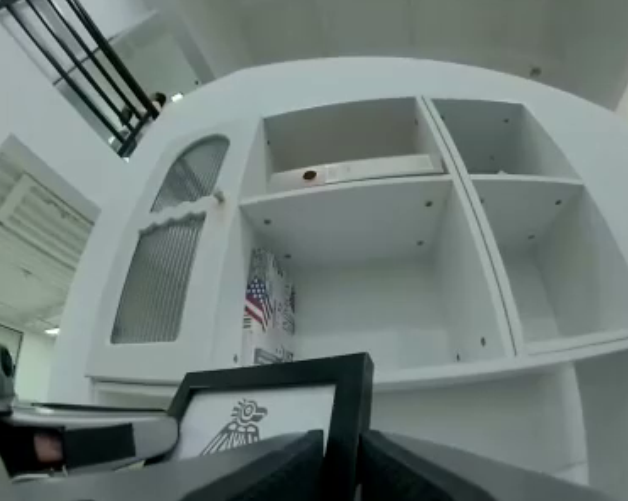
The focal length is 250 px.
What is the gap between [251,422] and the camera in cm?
12.1

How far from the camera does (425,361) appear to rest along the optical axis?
1.527ft

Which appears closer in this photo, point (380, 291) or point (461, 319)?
point (461, 319)

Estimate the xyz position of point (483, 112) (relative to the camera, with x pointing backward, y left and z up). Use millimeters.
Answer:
(-575, -427, 386)

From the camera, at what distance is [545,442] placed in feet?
1.048

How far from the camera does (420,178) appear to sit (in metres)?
0.426

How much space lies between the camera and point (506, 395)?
411mm

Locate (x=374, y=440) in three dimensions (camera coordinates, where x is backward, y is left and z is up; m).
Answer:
(-0.083, -0.024, -0.077)

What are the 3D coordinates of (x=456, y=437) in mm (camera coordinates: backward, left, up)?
(-396, -302, -389)

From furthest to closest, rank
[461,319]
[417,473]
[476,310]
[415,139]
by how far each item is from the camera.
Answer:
[415,139] → [461,319] → [476,310] → [417,473]

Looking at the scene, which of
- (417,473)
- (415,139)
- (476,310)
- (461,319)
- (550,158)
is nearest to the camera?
(417,473)

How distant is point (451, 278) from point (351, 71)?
51.47 inches

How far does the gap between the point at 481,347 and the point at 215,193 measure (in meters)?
0.515

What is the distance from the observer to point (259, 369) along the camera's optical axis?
5.54 inches

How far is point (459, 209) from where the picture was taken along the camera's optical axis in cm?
39.3

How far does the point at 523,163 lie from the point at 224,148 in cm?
76.8

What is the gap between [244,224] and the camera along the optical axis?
0.499 meters

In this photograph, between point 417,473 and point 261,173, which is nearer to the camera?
point 417,473

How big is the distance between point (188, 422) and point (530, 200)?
62.7 cm

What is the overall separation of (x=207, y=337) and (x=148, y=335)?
12.7 cm

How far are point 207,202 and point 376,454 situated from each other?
51.0cm

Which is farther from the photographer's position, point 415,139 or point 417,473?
point 415,139

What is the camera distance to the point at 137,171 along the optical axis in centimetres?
140.8
